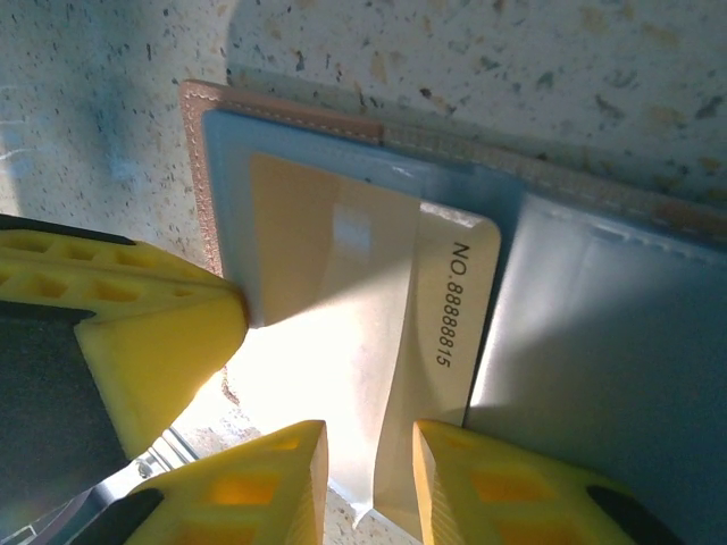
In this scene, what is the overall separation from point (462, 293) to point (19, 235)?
0.352 ft

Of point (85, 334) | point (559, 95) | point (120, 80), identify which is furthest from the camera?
point (120, 80)

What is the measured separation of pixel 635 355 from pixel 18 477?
0.113 m

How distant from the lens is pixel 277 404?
129mm

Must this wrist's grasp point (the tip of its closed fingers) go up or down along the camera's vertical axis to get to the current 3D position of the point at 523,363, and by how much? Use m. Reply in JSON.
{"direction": "up", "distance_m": 0.020}

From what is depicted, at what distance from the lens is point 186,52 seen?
0.109 meters

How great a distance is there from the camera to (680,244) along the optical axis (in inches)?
2.12

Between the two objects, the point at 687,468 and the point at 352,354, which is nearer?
the point at 687,468

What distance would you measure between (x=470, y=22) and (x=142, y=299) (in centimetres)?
8.3

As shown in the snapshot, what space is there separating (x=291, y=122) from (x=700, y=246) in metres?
0.071

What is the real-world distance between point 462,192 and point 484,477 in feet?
0.147

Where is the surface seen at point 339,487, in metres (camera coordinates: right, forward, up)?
(-0.007, 0.122, -0.058)

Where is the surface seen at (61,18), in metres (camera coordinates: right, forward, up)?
(-0.099, 0.144, 0.085)

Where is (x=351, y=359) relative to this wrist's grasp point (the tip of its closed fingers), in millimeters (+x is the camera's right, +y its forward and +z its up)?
(-4, 5, 17)

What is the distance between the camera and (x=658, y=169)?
0.056 metres

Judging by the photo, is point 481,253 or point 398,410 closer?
point 481,253

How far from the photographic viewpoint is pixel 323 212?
0.088 m

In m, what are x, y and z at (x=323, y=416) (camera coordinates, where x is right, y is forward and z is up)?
(-0.011, 0.113, -0.035)

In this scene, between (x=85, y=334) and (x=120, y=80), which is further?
(x=120, y=80)

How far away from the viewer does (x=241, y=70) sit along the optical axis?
0.324ft

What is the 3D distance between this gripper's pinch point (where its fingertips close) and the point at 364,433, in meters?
0.012

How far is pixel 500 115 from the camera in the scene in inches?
2.60

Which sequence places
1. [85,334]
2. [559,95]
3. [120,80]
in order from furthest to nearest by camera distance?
[120,80]
[85,334]
[559,95]

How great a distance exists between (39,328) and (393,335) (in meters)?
0.064

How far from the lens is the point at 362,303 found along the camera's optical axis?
9.0cm

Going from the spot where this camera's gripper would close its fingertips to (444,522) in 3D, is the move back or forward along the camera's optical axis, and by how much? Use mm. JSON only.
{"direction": "back", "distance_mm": 29}

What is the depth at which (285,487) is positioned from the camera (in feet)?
0.211
